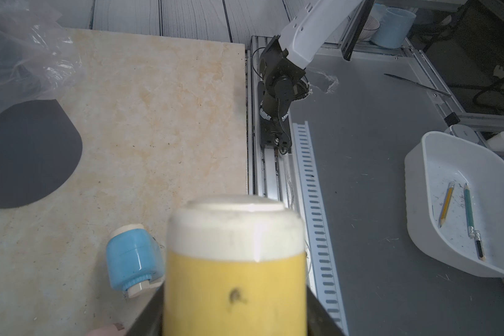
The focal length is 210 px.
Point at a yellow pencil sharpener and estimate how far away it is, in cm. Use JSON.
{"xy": [235, 270], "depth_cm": 5.5}
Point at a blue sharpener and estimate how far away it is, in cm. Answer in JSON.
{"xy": [132, 256], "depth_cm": 25.8}
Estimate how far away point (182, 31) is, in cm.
64.5
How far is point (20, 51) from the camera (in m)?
0.221
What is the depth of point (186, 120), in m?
0.477
